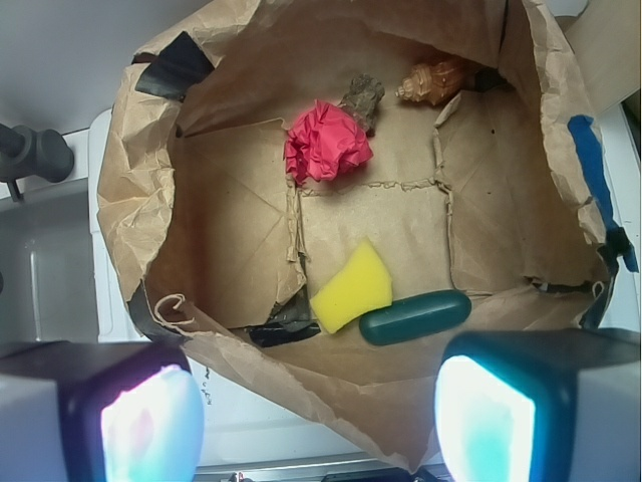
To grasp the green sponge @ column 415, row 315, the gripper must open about 2.6 cm.
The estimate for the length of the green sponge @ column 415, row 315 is 7.4 cm.
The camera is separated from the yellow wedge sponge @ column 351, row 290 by 21.1 cm.
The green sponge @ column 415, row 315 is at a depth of 21.3 cm.
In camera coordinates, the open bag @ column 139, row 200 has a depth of 15.9 cm.
